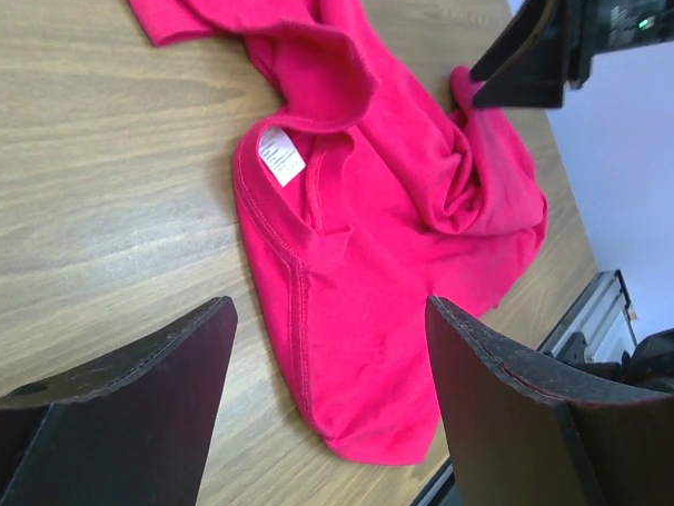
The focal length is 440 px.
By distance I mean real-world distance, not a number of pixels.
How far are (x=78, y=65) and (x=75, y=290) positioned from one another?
0.12 m

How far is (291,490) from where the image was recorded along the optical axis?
25.3 cm

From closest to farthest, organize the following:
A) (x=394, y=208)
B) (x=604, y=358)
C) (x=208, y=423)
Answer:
(x=208, y=423)
(x=394, y=208)
(x=604, y=358)

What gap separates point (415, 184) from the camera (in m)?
0.35

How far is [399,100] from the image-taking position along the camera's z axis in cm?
36.1

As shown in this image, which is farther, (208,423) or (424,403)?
(424,403)

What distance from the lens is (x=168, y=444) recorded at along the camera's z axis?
0.322 feet

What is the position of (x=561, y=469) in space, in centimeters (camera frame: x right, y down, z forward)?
(3.2, 3.1, 6.0)

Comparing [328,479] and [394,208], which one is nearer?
[328,479]

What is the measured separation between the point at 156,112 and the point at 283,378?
0.562ft

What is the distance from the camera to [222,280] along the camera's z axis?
25.3 centimetres

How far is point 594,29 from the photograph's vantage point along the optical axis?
1.127ft

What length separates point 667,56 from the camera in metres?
0.59

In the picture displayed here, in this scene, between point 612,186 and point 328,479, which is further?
point 612,186

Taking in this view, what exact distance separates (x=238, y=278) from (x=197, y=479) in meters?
0.15

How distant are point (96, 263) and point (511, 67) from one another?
35.7 centimetres

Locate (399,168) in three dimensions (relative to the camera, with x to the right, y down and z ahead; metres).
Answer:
(0.051, -0.068, 0.350)

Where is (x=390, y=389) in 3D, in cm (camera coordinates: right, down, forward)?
(3.8, 9.7, 30.5)

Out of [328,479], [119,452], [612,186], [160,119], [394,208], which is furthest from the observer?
[612,186]

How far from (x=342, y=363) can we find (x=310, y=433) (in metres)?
0.05

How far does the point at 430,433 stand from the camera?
12.43 inches

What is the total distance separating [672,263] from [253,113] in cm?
70.1

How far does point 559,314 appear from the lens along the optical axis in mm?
559
